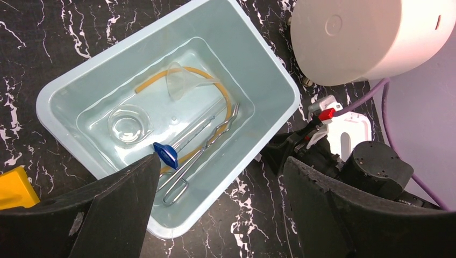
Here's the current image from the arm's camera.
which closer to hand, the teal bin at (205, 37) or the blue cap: The blue cap
